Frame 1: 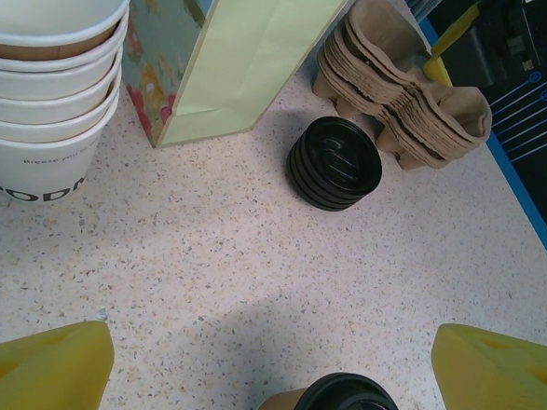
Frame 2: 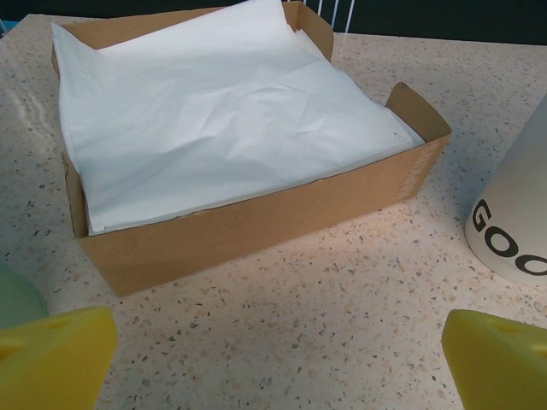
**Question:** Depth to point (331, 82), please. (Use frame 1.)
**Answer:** 414 mm

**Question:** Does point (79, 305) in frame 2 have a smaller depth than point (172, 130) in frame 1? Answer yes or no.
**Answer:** Yes

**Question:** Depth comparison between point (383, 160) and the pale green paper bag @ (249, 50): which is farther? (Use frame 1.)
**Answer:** Point (383, 160)

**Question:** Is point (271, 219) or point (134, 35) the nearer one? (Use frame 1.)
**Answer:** Point (134, 35)

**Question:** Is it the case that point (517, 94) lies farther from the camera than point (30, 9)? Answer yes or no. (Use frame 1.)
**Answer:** Yes

